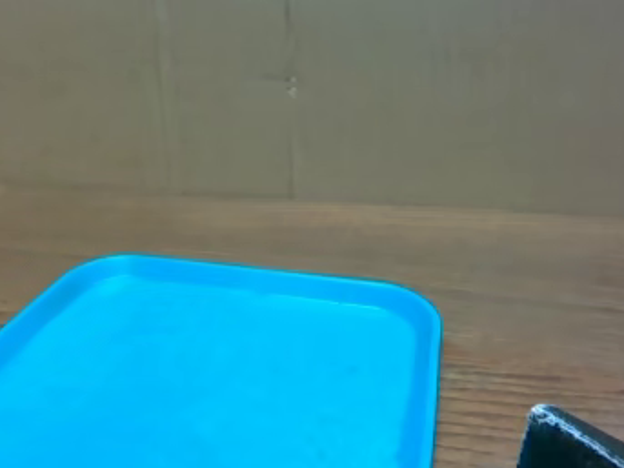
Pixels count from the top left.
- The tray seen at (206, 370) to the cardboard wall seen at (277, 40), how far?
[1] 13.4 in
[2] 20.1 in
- 1
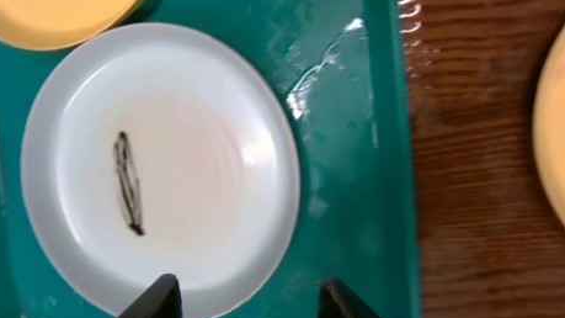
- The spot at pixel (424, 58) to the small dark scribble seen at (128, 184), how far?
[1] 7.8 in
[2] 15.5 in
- 1
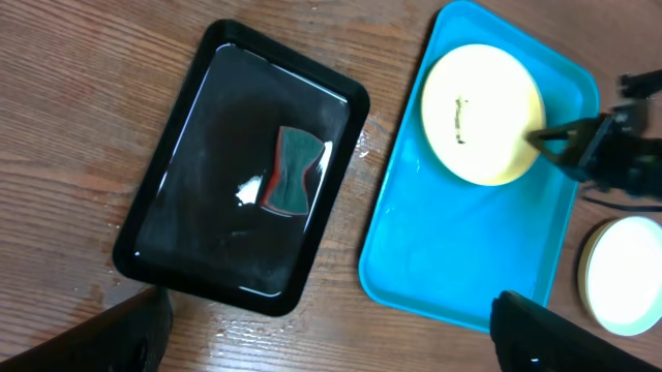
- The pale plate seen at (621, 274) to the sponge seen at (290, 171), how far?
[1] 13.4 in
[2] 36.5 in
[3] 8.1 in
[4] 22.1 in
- 4
